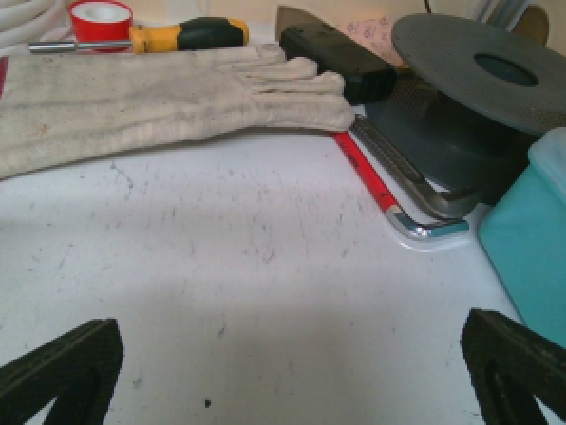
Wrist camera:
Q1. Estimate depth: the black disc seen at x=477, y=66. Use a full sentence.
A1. The black disc seen at x=477, y=66 is at a depth of 25.7 cm.

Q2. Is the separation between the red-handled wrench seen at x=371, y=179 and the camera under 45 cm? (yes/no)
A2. yes

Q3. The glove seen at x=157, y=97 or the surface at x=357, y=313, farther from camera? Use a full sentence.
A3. Given the glove seen at x=157, y=97 and the surface at x=357, y=313, the farther one from the lens is the glove seen at x=157, y=97.

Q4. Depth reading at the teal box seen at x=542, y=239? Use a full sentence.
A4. In camera coordinates, the teal box seen at x=542, y=239 has a depth of 18.6 cm.

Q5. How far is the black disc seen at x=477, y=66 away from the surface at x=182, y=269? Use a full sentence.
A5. A straight line from the black disc seen at x=477, y=66 to the surface at x=182, y=269 would be 24.9 cm long.

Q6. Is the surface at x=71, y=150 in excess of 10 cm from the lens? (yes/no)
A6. yes

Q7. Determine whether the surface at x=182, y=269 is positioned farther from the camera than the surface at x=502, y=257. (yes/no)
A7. no

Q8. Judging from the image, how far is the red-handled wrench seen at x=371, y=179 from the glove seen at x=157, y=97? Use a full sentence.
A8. The red-handled wrench seen at x=371, y=179 and the glove seen at x=157, y=97 are 15.8 cm apart.

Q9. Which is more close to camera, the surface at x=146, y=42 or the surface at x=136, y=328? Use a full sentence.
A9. Between the surface at x=136, y=328 and the surface at x=146, y=42, the nearer to the camera turns out to be the surface at x=136, y=328.

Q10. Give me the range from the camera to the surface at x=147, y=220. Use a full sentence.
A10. The surface at x=147, y=220 lies at roughly 20.1 cm from the camera.

